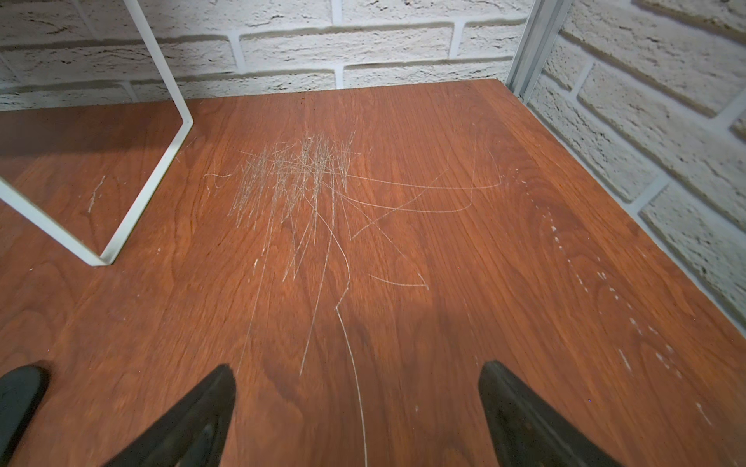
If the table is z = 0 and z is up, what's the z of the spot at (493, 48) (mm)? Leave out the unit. 28
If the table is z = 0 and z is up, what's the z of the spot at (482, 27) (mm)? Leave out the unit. 53
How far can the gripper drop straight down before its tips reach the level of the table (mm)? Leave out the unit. 64
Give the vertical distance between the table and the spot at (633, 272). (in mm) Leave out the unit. 0
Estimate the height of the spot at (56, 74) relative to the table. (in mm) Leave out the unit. 36
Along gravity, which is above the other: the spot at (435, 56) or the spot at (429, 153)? spot at (435, 56)
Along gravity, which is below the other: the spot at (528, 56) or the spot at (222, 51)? spot at (528, 56)
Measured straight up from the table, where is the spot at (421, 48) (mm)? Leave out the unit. 34
